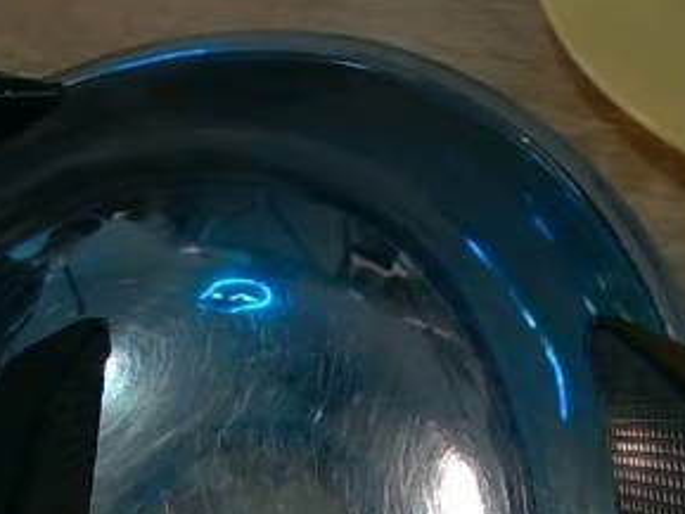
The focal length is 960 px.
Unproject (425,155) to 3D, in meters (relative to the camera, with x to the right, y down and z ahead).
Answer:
(0.014, -0.017, 0.166)

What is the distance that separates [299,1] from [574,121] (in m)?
0.095

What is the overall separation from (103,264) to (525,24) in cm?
11.6

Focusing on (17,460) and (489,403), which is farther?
(489,403)

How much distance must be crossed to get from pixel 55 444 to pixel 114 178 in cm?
10.9

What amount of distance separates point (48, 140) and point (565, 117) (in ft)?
0.362

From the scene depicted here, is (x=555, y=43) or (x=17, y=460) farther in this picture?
(x=555, y=43)

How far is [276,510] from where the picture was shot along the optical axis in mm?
172

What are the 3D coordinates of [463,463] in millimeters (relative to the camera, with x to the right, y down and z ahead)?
(20, 34, 164)

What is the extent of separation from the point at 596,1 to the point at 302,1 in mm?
88

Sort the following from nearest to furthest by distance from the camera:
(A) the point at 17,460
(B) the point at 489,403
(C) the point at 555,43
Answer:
(A) the point at 17,460 < (B) the point at 489,403 < (C) the point at 555,43

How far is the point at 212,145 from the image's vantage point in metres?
0.181

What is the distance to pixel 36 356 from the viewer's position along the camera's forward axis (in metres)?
0.090

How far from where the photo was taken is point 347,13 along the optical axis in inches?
10.20

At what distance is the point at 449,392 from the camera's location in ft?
0.553

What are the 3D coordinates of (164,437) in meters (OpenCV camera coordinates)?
(-0.035, 0.035, 0.186)

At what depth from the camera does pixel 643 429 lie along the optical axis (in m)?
0.097

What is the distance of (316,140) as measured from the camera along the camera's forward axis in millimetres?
175

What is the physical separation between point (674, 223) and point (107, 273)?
11.2 cm

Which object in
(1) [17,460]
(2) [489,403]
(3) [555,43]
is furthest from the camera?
(3) [555,43]

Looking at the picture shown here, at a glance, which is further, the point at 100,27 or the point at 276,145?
the point at 100,27

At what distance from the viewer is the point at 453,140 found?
16.2 cm

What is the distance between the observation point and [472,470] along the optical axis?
0.533 feet
